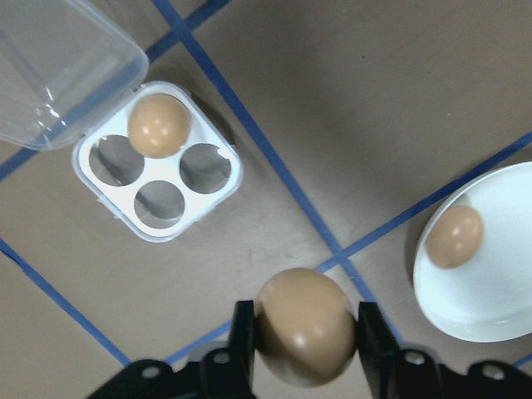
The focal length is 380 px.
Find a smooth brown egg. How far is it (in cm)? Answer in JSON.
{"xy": [303, 325], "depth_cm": 13.5}
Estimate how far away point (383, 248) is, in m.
0.361
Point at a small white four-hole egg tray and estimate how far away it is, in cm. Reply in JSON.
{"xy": [159, 170], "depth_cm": 28.9}
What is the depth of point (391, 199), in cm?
34.4
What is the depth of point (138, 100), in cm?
26.5
